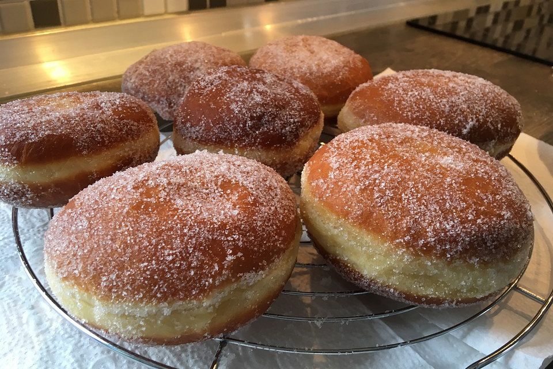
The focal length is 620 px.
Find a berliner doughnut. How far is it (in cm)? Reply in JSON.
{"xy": [174, 248], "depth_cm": 21.0}
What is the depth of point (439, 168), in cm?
24.6
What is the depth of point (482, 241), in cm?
22.6
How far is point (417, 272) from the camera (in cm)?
22.9
